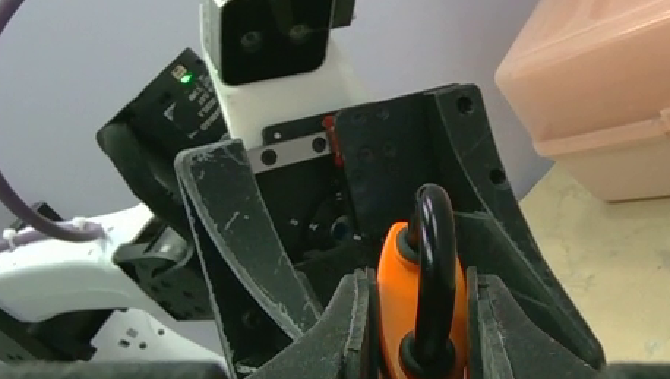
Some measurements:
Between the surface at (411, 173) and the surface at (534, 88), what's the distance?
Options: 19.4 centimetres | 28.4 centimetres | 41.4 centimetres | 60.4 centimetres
41.4 centimetres
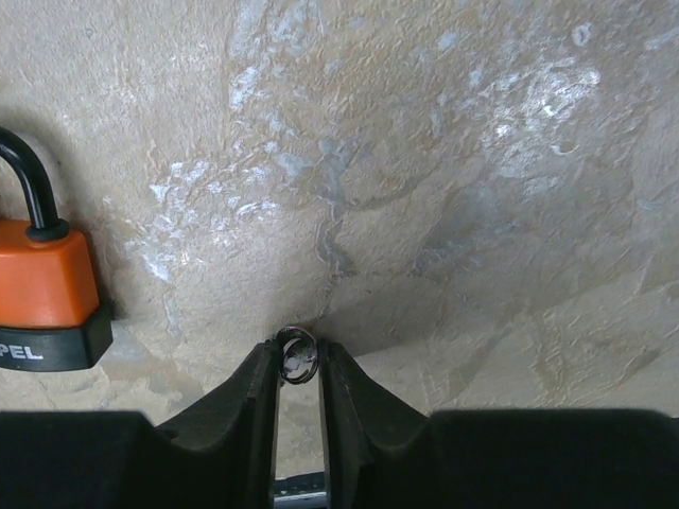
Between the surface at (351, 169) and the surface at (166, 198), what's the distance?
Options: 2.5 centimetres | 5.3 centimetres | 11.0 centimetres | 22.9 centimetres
5.3 centimetres
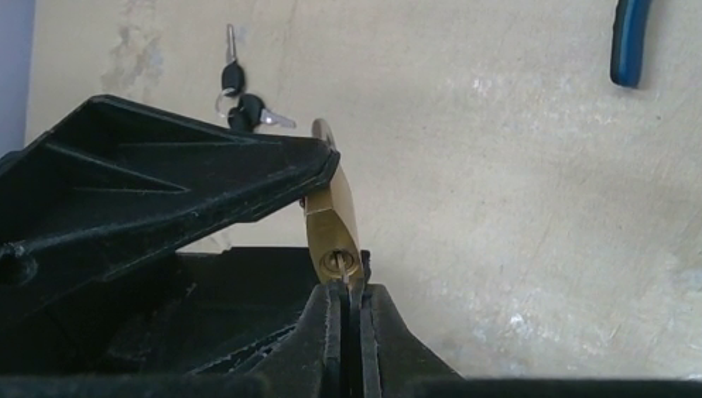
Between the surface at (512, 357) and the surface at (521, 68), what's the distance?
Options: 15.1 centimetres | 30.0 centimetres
15.1 centimetres
